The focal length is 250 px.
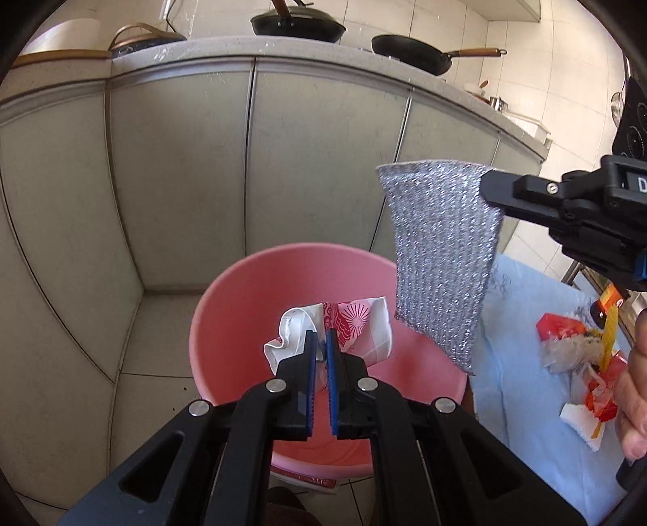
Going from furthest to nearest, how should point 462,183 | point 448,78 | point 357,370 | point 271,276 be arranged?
point 448,78, point 271,276, point 462,183, point 357,370

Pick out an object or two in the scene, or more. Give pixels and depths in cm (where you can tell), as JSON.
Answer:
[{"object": "pale blue floral cloth", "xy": [526, 389]}, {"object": "flat silvery metallic scouring cloth", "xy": [441, 259], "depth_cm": 13.3}, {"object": "round pink plastic bucket", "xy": [243, 291], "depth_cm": 23.5}]

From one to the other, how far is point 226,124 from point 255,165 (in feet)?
0.43

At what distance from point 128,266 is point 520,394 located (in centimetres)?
89.6

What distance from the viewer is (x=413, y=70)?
43.8 cm

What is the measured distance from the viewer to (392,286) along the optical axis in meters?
0.26

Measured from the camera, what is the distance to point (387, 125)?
551mm

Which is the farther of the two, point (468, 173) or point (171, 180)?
point (171, 180)

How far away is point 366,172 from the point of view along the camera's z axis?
634 mm

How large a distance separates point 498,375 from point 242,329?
256 millimetres

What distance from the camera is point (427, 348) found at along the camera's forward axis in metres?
0.22

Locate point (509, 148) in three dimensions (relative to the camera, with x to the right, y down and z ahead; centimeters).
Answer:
(68.7, -46.5, 63.4)

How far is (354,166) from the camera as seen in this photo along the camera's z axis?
24.20 inches

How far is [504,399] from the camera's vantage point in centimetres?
15.1

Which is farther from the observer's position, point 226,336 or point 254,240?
point 254,240

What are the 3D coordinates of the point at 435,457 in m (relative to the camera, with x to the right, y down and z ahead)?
(0.033, 0.053, 0.052)

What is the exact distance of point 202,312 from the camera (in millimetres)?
175

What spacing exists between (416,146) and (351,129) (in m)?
0.20
